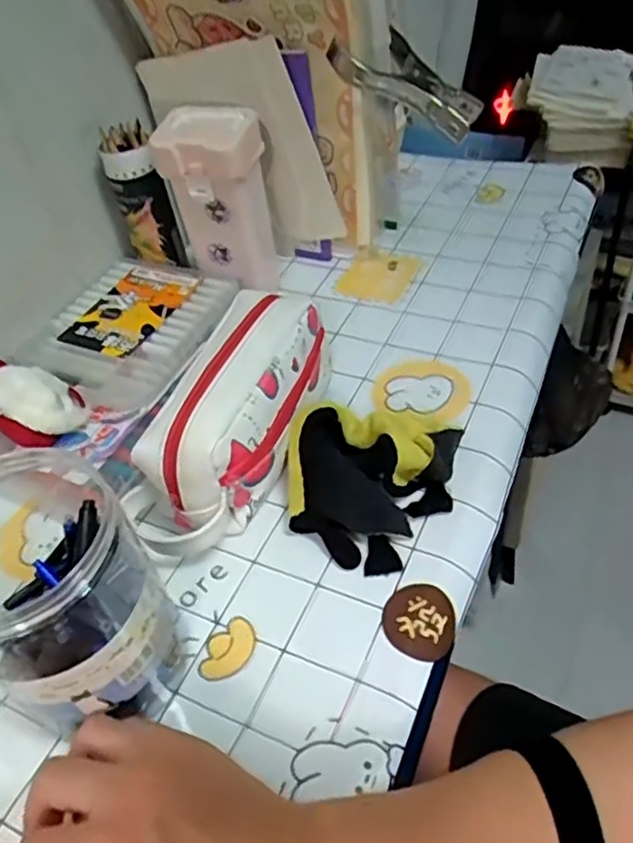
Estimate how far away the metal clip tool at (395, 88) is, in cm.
57.0
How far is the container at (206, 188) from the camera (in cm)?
59.9
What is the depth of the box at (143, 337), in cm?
59.5
